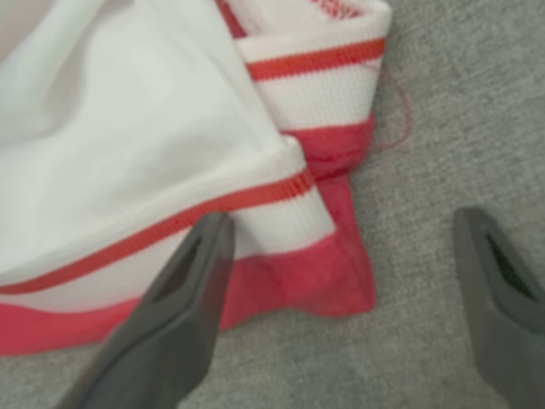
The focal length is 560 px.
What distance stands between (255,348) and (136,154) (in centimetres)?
4.5

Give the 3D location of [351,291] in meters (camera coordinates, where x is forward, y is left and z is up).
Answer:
(0.102, -0.015, -0.016)

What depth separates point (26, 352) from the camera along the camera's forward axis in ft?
0.444

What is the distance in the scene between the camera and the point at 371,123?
10.2 cm

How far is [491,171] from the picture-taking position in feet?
0.303

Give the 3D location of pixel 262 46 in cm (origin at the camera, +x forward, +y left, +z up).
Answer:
(10.0, 0.2, 2.9)

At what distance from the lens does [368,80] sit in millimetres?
100

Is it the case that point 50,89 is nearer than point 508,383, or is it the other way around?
point 508,383

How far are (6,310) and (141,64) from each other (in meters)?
0.065

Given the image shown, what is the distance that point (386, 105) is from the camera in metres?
0.103

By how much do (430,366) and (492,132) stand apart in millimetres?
43

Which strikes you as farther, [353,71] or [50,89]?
[50,89]

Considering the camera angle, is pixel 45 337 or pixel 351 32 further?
pixel 45 337

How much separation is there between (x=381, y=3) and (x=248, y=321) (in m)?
0.067

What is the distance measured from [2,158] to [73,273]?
0.033 metres

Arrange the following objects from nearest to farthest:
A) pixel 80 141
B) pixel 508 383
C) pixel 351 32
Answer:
pixel 508 383 < pixel 351 32 < pixel 80 141

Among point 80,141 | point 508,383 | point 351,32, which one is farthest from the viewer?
point 80,141

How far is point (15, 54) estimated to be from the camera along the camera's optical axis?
12.4cm

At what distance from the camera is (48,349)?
0.139 metres

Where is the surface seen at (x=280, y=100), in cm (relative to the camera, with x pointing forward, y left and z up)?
(10.1, -0.2, 1.9)

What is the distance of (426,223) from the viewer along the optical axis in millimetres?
98

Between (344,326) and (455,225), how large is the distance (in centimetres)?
2.9

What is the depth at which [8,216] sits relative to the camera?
0.126m
